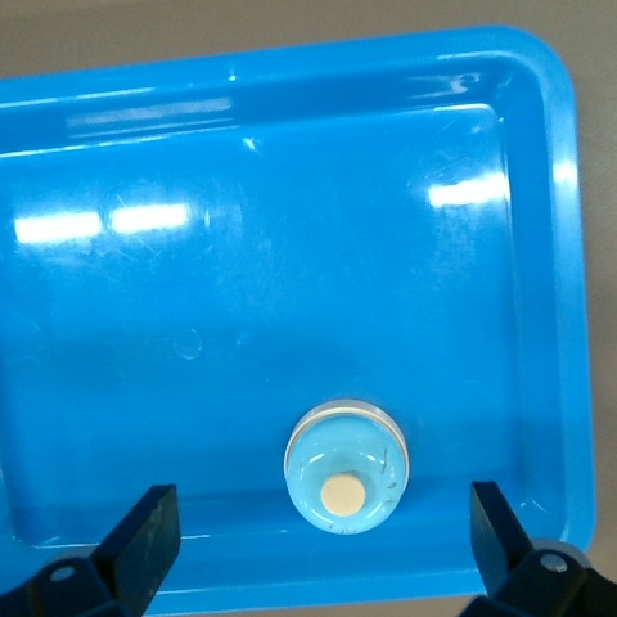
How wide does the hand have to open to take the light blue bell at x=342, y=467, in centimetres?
6 centimetres
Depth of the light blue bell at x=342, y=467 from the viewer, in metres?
0.23 metres
